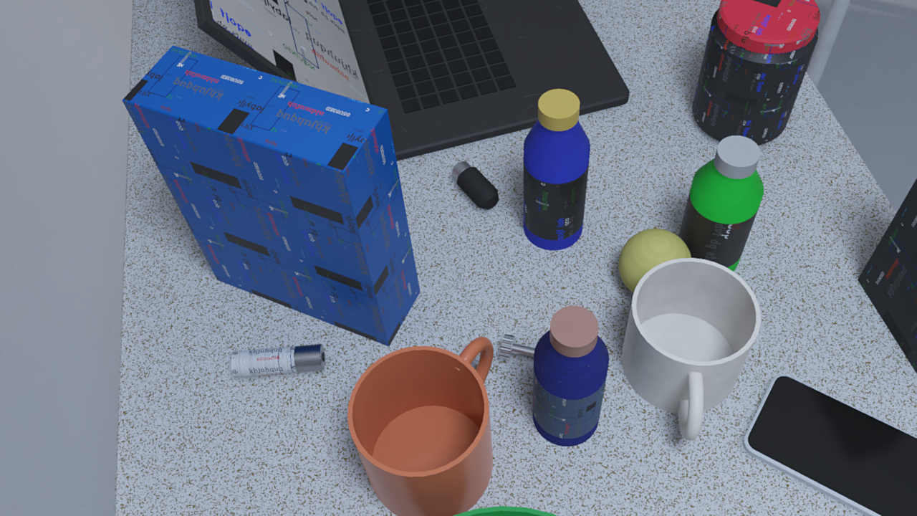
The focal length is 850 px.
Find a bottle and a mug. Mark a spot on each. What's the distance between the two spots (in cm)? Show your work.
Bottle: at (723, 203), depth ≈ 62.3 cm
Mug: at (690, 329), depth ≈ 66.8 cm
Difference in the image plane ≈ 9.7 cm
Depth difference = 66.8 - 62.3 = 4.5 cm
Total distance = √(difference in the image plane² + depth difference²) = √(9.7² + 4.5²) = 10.7 cm
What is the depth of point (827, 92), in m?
1.74
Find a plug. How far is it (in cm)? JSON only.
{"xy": [476, 185], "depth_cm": 74.2}
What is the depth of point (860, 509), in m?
0.58
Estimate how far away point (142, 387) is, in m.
0.67
